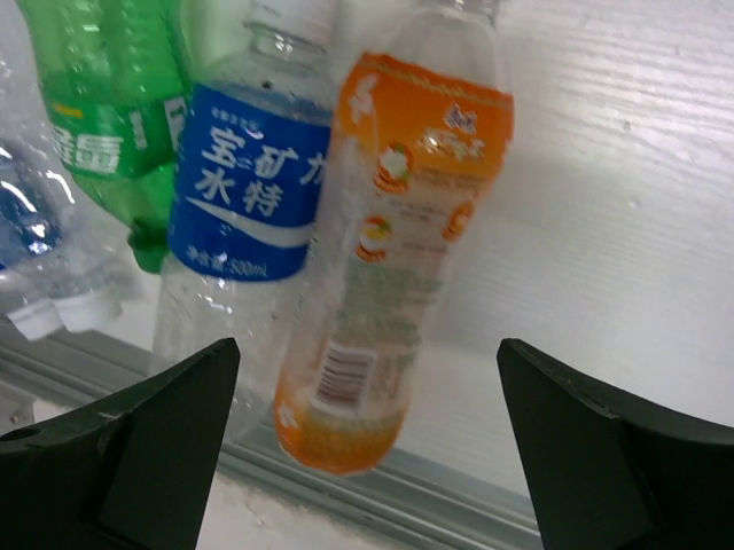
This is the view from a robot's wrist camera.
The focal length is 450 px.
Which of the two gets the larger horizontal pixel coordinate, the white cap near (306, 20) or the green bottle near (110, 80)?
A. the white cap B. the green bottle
A. the white cap
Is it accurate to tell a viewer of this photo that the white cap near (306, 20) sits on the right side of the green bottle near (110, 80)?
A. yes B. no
A. yes
